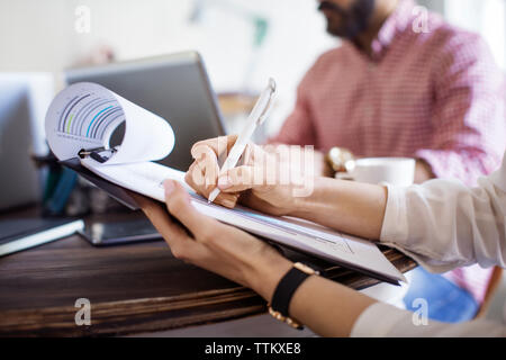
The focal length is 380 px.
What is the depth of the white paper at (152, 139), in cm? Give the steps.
Endpoints: (54, 96), (401, 284)
Physical size ≈ 38.6 cm
Apparent size = √((401 − 54)² + (284 − 96)²) = 395 px
Distance from the camera = focal length × physical size / apparent size = 380 × 38.6 / 395 = 37.1 cm
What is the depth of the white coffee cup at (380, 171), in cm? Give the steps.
Endpoints: (336, 174), (414, 178)
Physical size ≈ 11.0 cm
Apparent size = √((414 − 336)² + (178 − 174)²) = 78 px
Distance from the camera = focal length × physical size / apparent size = 380 × 11.0 / 78 = 53.6 cm
